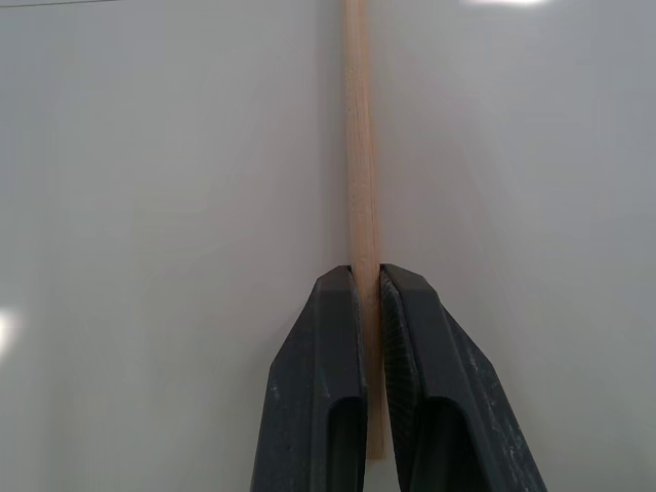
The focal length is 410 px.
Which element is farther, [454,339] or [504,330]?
[504,330]

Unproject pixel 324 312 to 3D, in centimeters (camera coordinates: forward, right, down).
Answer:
(7.3, -0.1, 1.2)

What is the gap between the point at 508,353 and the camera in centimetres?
10.1

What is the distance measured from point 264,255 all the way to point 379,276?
32 millimetres

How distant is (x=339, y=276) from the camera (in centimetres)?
8.5

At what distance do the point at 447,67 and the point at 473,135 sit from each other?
0.078ft

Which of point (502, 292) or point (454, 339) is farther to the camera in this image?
point (502, 292)

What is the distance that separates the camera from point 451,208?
0.355ft

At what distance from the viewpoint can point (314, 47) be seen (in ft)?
0.405

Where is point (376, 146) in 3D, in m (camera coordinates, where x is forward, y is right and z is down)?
(0.113, 0.014, -0.028)

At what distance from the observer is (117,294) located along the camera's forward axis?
0.109 meters

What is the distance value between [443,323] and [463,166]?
5.8 cm

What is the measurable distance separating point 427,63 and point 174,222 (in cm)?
8.8

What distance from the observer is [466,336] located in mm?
70

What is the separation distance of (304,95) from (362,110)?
22 millimetres

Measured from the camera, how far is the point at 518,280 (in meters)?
0.106

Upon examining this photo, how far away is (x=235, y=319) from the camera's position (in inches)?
4.14

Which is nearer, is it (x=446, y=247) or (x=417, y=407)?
(x=417, y=407)

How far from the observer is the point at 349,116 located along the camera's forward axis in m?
0.107

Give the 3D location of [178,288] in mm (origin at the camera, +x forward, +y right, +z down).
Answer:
(109, -40, 11)
